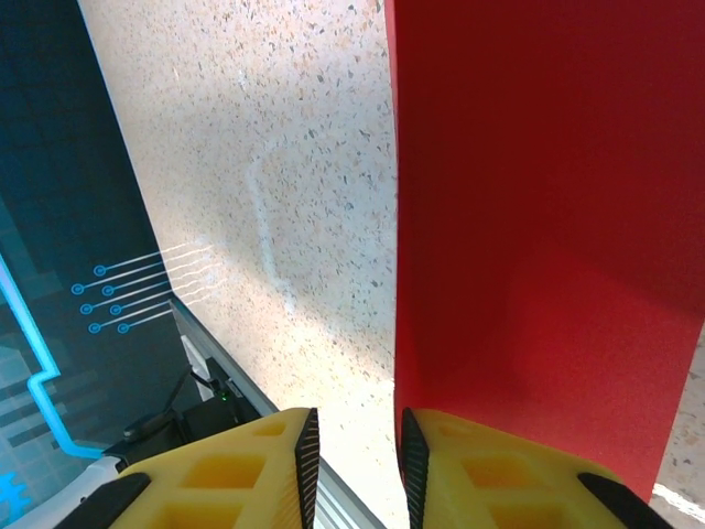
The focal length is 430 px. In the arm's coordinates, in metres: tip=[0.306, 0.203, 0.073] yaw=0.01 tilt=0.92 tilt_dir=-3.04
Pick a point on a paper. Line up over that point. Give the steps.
Paper: pixel (540, 220)
Spot straight below the gripper: (537, 315)
Offset right in the image ≈ -0.006 m
Offset up in the image ≈ 0.028 m
Image right, in the arm's axes = (cos(yaw), sin(yaw)) = (cos(0.01), sin(0.01)) = (1.000, 0.010)
Image up, in the arm's axes = (-sin(yaw), cos(yaw)) = (-0.010, 1.000)
Move = offset right · image right + offset up · image up = -0.006 · (1.000, 0.010) + 0.028 · (-0.010, 1.000) = (-0.006, 0.028) m
Goal = tip + move = (0.306, 0.203) + (-0.006, 0.028) = (0.300, 0.231) m
Distance to move = √((-0.006)² + 0.028²) = 0.029 m
Lined up before the move (within 0.02 m)? 0.029 ≥ 0.02, so no
